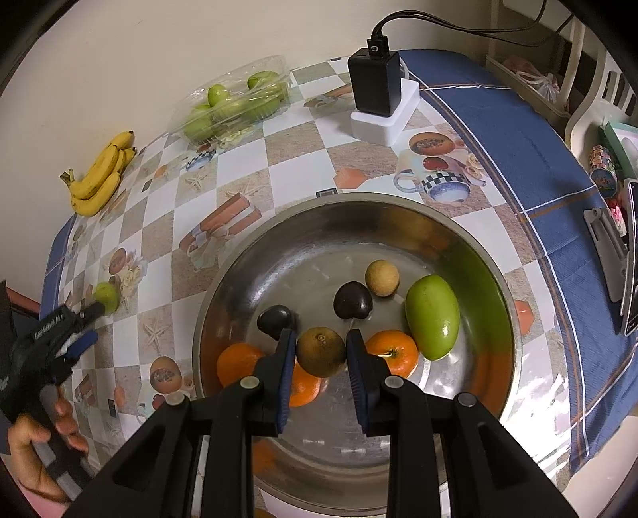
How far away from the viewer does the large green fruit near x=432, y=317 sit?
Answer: approx. 13.4 cm
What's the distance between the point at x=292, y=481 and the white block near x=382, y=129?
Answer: approx. 31.0 cm
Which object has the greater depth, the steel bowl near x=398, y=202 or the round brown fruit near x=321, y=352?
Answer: the steel bowl
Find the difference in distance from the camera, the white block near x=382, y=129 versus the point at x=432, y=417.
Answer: approx. 14.0 cm
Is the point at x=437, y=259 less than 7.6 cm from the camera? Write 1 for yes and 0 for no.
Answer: 0
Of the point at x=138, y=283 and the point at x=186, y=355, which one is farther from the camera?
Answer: the point at x=138, y=283
